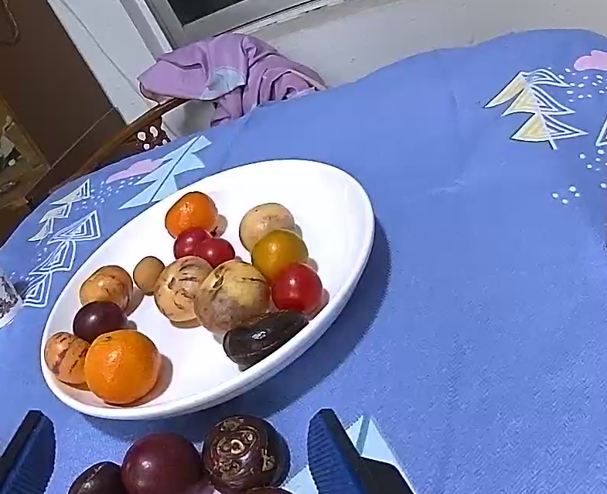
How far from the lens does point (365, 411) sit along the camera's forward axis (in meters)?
0.230

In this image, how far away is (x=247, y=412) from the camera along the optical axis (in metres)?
0.251

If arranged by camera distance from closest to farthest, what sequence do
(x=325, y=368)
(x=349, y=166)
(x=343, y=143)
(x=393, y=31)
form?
(x=325, y=368) < (x=349, y=166) < (x=343, y=143) < (x=393, y=31)

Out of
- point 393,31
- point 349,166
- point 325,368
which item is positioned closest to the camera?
point 325,368

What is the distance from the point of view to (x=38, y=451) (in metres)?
0.088

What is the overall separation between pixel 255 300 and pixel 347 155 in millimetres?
214

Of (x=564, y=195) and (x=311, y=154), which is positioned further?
(x=311, y=154)

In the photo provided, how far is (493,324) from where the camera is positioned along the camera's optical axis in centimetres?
24.5

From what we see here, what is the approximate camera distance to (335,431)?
10.2 centimetres

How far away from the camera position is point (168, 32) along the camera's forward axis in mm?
1442

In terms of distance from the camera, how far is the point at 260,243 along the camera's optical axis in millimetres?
300

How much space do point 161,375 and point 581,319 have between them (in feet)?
0.836

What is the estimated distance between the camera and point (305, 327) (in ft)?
0.797

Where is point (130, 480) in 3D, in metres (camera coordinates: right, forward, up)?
(-0.079, 0.198, -0.112)

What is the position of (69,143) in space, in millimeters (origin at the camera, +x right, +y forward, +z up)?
(-669, 1255, 319)

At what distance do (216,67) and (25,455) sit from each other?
1129 millimetres

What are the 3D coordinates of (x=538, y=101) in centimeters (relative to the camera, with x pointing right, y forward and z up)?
(22.1, 38.5, 13.3)

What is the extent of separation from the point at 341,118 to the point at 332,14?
922mm

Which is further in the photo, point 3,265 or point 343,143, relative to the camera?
point 3,265

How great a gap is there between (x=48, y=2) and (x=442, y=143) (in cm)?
141.9

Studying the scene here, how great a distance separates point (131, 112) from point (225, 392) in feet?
4.884

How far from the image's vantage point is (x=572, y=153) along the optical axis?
33.0 centimetres

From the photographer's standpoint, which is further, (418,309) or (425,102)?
(425,102)
